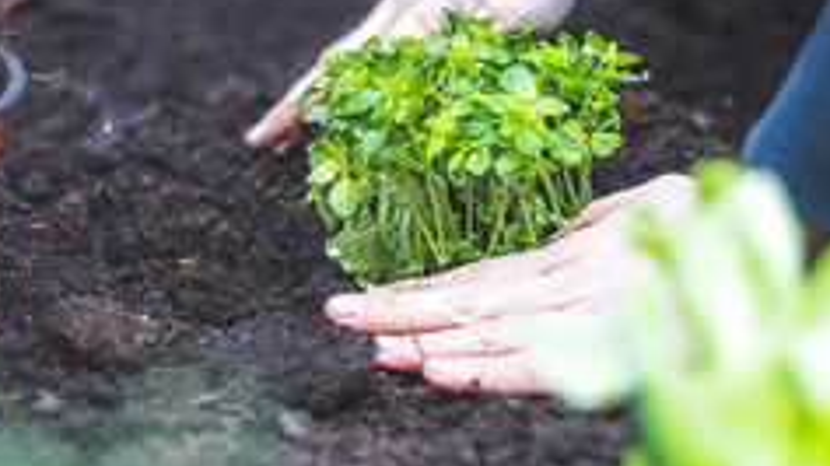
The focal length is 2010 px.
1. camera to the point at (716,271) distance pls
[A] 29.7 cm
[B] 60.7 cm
[B]
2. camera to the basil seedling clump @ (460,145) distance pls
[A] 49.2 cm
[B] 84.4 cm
[B]
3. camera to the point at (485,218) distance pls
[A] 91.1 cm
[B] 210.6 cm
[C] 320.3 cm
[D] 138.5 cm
[A]
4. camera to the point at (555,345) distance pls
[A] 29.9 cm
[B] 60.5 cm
[B]
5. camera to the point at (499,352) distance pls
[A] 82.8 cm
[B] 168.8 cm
[A]
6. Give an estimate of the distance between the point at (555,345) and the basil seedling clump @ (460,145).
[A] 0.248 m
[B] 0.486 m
[A]
